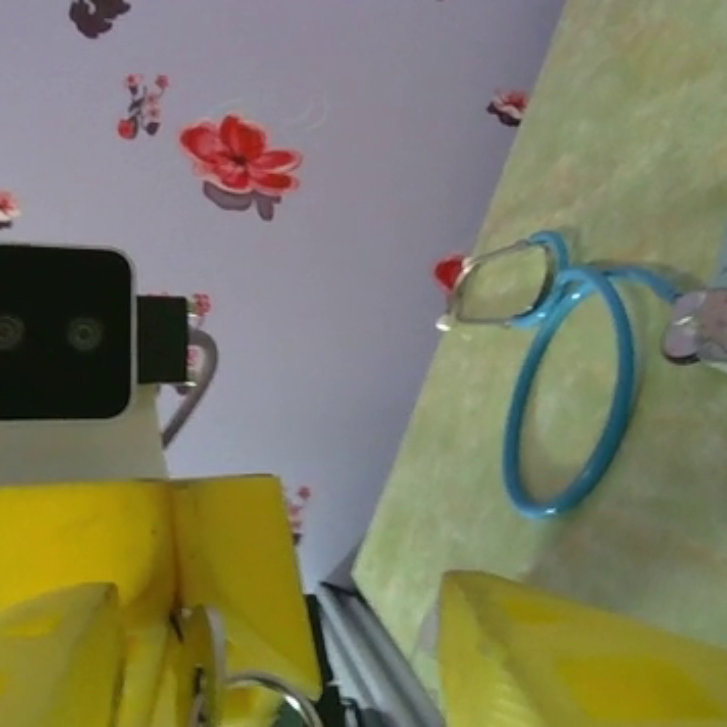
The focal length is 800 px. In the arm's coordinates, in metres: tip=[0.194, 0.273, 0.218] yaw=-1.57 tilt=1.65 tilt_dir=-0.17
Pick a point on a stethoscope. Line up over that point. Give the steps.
Stethoscope: at (570, 282)
Spot straight below the gripper: right of the picture
Offset right in the picture ≈ 0.030 m (as if seen from straight overhead; perspective puts the point's pixel left of the landing spot)
Offset up in the picture ≈ 0.397 m
Picture right, in the arm's axes = (cos(yaw), sin(yaw)) = (cos(-1.57), sin(-1.57)) = (0.001, -1.000)
Picture up, in the arm's axes = (-sin(yaw), cos(yaw)) = (1.000, 0.001)
Move = offset right · picture right + offset up · picture up = 0.030 · (0.001, -1.000) + 0.397 · (1.000, 0.001) = (0.397, -0.030) m
Target = tip + move = (0.194, 0.273) + (0.397, -0.030) = (0.591, 0.243) m
Length of the move = √(0.397² + (-0.030)²) = 0.398 m
Lined up before the move (within 0.02 m)? 0.398 ≥ 0.02, so no
